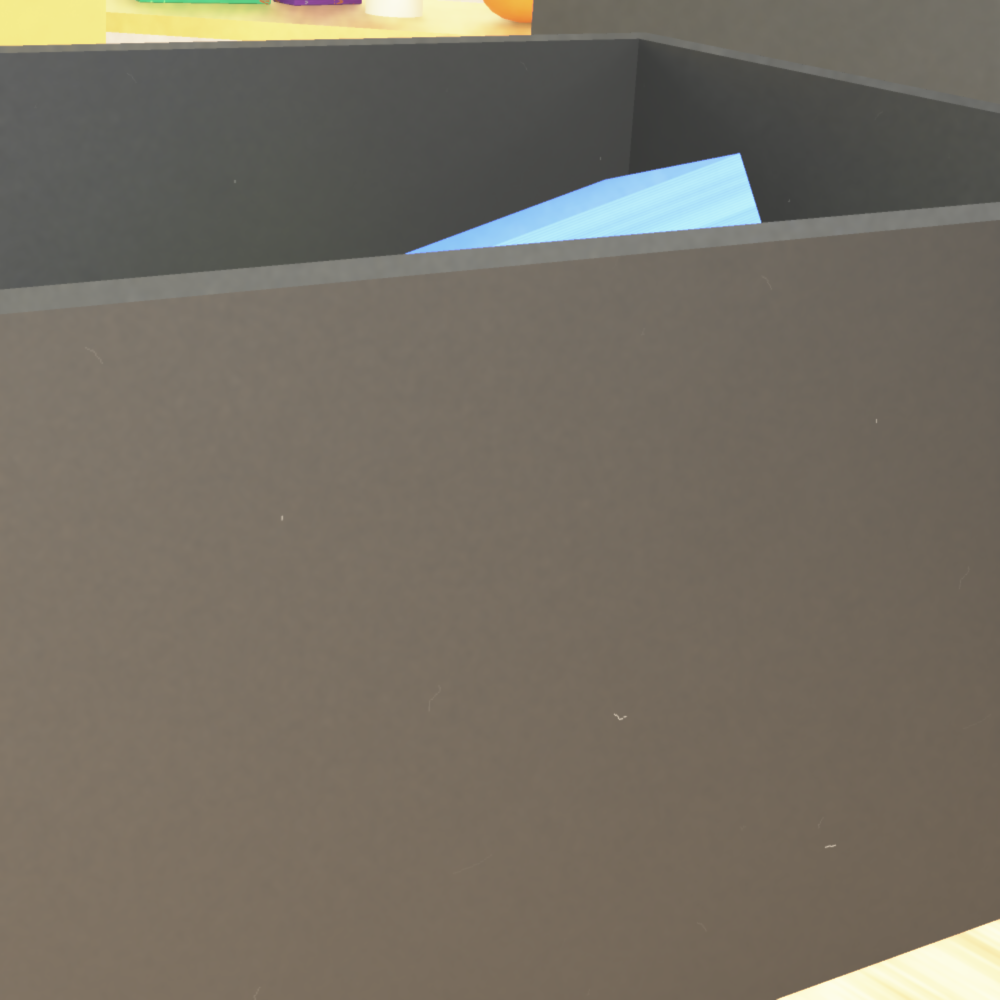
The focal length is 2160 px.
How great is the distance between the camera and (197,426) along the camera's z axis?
0.794ft

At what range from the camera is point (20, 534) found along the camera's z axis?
0.765ft

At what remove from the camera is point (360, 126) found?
466mm

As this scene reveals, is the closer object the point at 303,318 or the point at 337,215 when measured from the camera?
the point at 303,318

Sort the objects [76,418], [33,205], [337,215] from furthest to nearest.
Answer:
[337,215] → [33,205] → [76,418]

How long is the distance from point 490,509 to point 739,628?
0.166 feet

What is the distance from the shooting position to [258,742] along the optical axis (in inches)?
10.24

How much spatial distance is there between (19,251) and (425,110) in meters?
0.098

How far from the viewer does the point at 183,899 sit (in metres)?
0.260

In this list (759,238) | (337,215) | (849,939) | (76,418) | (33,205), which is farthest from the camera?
(337,215)

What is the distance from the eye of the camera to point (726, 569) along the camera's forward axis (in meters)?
0.298

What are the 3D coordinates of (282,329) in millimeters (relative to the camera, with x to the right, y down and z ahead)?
(-25, -19, 245)

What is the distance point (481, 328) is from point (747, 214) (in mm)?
91

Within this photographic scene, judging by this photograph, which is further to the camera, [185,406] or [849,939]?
[849,939]

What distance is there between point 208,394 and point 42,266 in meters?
0.203

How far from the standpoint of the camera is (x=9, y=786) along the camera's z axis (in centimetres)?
24.2

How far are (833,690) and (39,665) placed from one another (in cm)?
12.8

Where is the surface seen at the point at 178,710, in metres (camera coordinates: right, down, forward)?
(-0.038, 0.025, 0.252)

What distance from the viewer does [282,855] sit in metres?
0.267

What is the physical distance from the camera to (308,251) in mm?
467

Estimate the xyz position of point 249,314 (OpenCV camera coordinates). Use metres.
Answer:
(-0.028, -0.021, 0.242)

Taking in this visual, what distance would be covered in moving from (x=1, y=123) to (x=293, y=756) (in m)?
0.200
